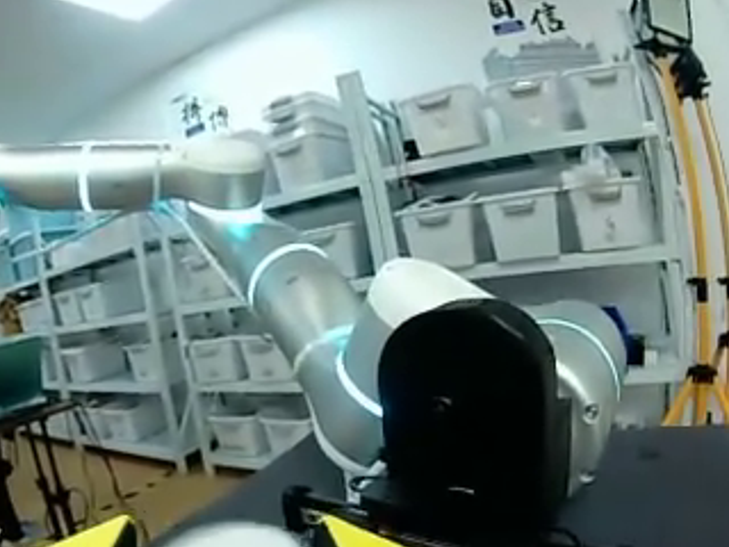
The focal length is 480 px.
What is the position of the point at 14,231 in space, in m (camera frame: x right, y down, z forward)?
(-2.561, -0.424, 2.913)

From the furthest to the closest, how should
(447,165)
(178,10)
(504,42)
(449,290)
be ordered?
(178,10) > (504,42) > (447,165) > (449,290)

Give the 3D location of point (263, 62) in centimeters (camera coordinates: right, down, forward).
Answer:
(-51.2, -124.8, 259.3)

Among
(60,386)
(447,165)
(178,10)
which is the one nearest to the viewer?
(447,165)

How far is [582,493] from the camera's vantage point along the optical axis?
45.2 centimetres

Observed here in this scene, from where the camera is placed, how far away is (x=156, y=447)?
242.6 centimetres

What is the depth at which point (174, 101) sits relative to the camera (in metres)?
2.874

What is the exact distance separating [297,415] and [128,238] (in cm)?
134.3

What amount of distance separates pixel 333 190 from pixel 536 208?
0.803m

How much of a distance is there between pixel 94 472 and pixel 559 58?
3405 mm

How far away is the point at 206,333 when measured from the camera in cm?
250.1

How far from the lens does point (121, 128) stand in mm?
3100

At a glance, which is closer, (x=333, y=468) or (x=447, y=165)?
(x=333, y=468)

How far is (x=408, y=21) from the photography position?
2.228 meters

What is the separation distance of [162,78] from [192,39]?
16.46 inches

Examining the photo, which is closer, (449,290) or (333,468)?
(449,290)

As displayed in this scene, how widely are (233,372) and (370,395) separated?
1.967 metres

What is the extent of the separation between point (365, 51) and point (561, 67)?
991mm

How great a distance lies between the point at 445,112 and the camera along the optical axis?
1677 mm

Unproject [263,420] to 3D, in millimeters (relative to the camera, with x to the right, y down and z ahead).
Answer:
(-459, 679, 2116)

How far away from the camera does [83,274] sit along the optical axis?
2830 mm

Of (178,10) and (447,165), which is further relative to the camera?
(178,10)

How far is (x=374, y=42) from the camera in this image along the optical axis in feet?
7.595
